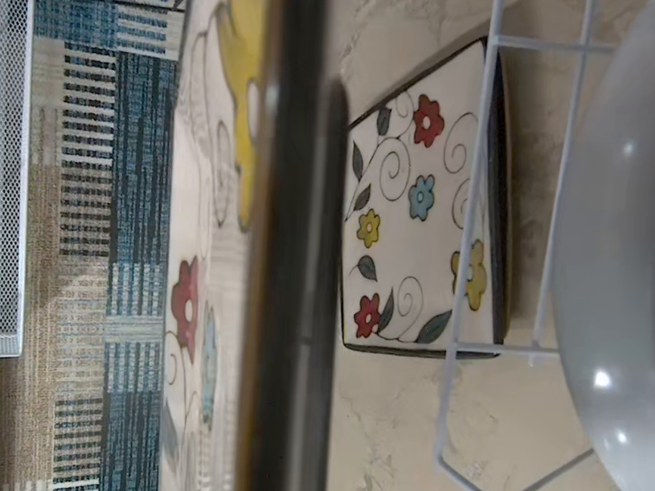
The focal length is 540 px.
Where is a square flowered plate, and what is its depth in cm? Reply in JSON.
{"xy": [411, 138], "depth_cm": 47.7}
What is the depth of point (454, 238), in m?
0.427
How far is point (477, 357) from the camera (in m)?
0.422
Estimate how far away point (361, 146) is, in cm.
54.6
